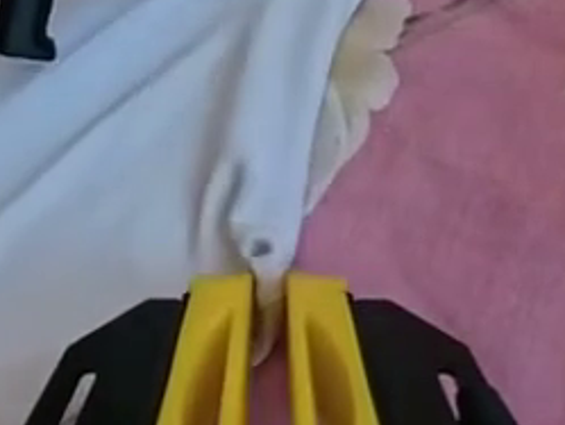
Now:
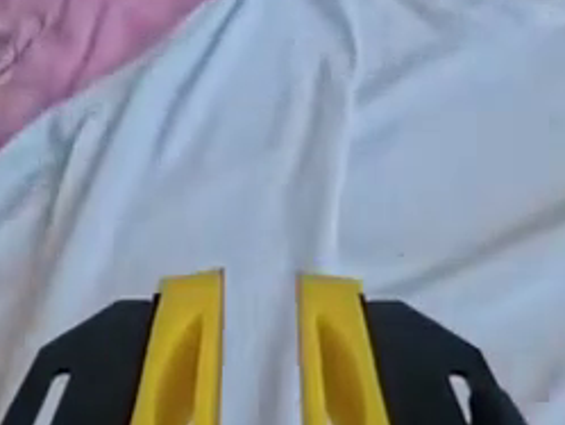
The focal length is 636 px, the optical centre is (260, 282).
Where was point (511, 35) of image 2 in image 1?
out of view
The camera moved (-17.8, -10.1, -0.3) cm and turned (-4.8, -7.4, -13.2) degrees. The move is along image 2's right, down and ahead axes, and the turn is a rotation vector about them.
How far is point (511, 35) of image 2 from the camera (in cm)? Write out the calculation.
Same point in image 1: out of view, so can't triangulate
Depth by eye ~ 32.6 cm
